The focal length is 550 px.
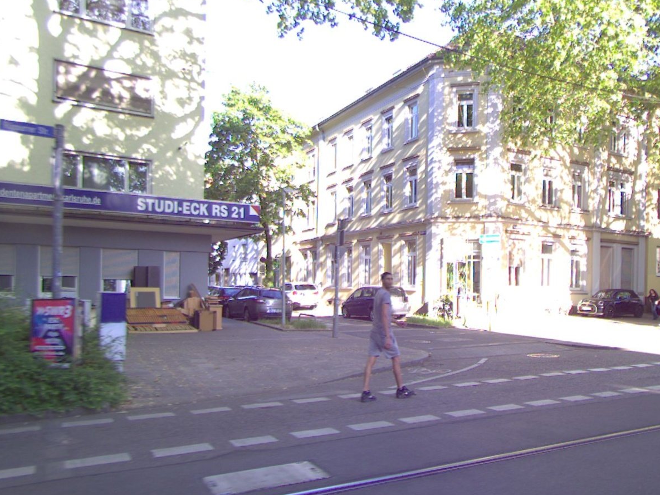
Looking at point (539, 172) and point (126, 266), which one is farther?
point (539, 172)

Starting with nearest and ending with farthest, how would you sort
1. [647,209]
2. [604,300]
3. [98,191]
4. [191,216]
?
[98,191] → [191,216] → [604,300] → [647,209]

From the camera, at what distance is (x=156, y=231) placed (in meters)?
19.8

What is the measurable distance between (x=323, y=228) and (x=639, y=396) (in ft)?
107

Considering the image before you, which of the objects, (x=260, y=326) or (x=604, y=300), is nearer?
(x=260, y=326)

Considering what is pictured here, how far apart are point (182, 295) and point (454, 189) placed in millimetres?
18882

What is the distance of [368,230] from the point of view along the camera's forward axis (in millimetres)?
33576

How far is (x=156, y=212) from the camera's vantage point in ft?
61.0

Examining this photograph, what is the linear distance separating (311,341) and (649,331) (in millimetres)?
12321

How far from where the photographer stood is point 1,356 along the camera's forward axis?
717cm

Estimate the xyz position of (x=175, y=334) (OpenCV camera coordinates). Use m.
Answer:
(-4.34, 2.42, 16.00)

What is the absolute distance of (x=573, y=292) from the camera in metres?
29.2

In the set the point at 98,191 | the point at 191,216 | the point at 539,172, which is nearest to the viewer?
the point at 98,191

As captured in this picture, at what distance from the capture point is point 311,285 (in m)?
34.4

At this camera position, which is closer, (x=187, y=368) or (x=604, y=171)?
(x=187, y=368)

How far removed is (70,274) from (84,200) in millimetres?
2670

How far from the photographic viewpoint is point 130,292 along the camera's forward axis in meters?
18.6

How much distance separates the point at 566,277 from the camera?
29.0 meters

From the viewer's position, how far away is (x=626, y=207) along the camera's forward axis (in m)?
31.5

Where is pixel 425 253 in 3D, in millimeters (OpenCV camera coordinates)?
(4936, 281, 27897)

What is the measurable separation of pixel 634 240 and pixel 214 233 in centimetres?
2489

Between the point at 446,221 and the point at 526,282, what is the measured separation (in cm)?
525

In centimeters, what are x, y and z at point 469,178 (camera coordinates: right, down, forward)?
(702, -335, 2730)
